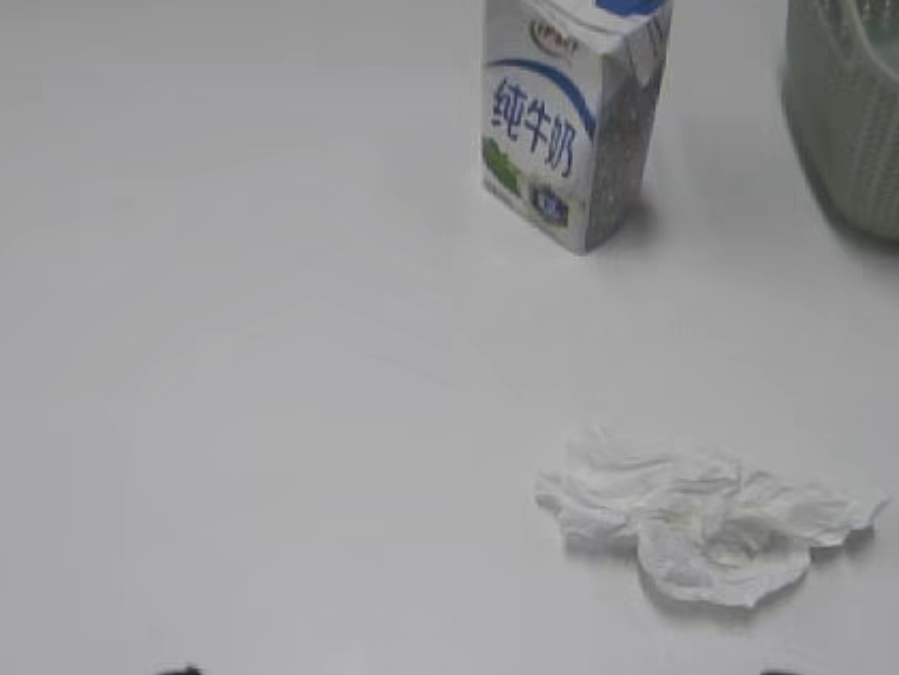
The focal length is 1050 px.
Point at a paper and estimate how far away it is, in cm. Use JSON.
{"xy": [720, 530], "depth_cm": 37.9}
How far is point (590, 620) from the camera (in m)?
0.380
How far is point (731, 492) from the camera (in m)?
0.381
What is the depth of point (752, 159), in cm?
48.7
